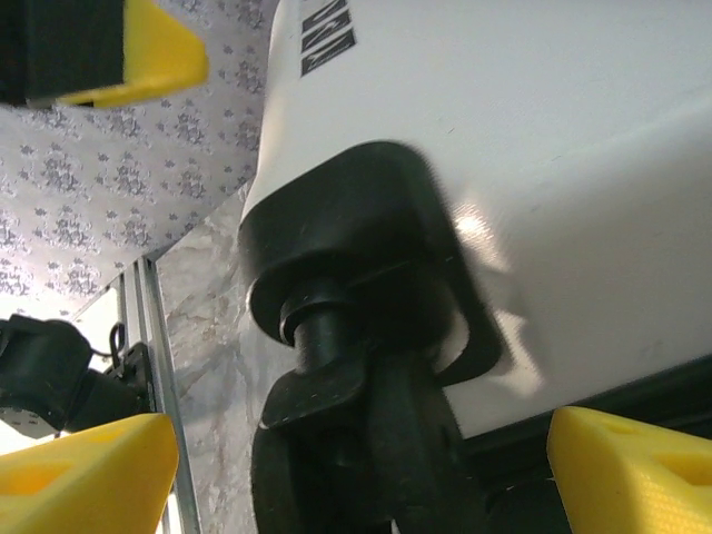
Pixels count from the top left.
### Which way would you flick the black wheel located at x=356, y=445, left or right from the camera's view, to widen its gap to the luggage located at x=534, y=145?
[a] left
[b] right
a

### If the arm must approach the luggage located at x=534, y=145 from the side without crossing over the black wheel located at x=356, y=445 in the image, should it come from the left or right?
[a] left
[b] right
b

